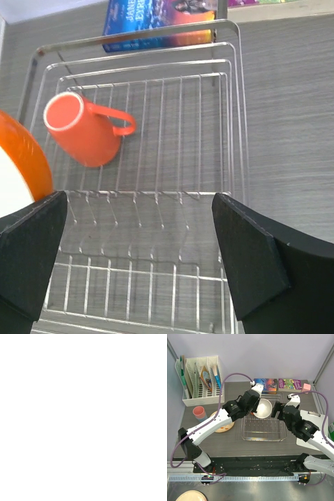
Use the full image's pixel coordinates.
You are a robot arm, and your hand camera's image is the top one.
fingertips to the mug at (83, 133) along approach axis:
17.5 centimetres
lateral correction for the mug at (83, 133):
Left
